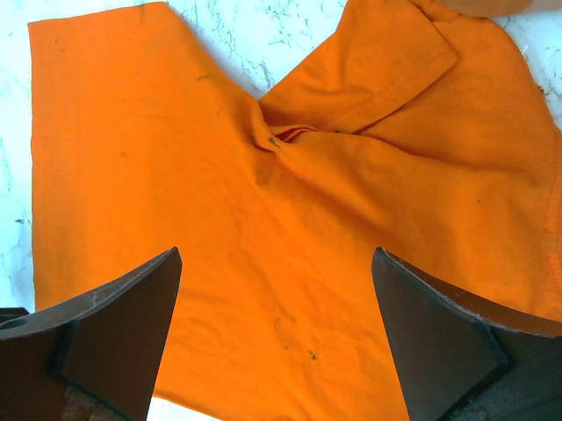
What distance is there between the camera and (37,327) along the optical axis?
0.071m

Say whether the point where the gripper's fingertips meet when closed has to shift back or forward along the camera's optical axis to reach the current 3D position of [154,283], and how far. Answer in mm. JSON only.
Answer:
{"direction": "back", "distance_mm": 30}

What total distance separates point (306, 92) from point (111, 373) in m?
0.263

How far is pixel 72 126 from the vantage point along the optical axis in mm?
417

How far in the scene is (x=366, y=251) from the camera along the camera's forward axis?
0.268 m

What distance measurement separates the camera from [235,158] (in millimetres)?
290

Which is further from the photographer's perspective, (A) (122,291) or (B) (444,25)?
(B) (444,25)

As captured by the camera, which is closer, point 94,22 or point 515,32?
point 515,32

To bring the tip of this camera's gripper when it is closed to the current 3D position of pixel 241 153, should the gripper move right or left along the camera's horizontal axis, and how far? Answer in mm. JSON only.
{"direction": "left", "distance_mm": 30}

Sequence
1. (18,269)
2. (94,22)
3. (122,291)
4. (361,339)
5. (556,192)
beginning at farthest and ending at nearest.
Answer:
(18,269) → (94,22) → (361,339) → (556,192) → (122,291)

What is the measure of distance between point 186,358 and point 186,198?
17.4cm

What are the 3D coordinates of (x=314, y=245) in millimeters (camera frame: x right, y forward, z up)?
(29, 280, -28)

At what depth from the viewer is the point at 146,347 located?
11.2 centimetres

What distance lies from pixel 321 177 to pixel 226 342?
198 millimetres

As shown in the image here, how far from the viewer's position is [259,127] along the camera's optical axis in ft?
0.926

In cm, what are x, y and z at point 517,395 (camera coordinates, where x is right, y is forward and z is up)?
(4.3, 6.2, -3.3)

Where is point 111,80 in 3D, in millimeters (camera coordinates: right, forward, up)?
(-191, 386, 149)

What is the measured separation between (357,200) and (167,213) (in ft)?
0.675

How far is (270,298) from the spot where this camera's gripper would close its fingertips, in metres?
0.188

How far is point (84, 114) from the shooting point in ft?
1.333

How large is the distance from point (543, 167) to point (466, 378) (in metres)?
0.213

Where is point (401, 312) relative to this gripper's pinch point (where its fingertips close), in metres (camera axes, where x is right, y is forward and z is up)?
(0.043, -0.034, -0.014)

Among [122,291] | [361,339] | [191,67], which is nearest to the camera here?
[122,291]

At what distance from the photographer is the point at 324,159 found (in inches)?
10.62

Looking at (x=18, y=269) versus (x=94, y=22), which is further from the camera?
(x=18, y=269)

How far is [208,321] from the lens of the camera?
35.5cm

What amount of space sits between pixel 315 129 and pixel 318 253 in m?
0.104
